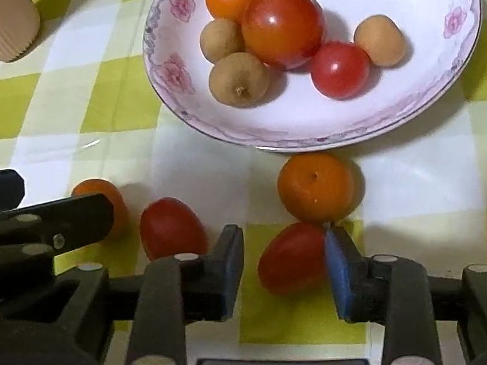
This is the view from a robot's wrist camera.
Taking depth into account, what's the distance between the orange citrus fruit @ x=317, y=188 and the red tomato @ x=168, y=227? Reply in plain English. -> ~0.068 m
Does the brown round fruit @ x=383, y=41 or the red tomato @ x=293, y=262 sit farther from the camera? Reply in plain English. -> the brown round fruit
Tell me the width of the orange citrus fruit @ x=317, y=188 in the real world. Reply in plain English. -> That'd be about 0.034 m.
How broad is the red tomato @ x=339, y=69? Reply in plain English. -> About 0.027 m.
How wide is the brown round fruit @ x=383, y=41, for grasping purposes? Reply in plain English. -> Roughly 0.027 m.
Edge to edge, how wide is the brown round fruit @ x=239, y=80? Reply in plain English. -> Approximately 0.028 m.
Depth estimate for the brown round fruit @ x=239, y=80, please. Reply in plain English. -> The camera is 0.210 m from the brown round fruit @ x=239, y=80.
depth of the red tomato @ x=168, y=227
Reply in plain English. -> Somewhere near 0.189 m.
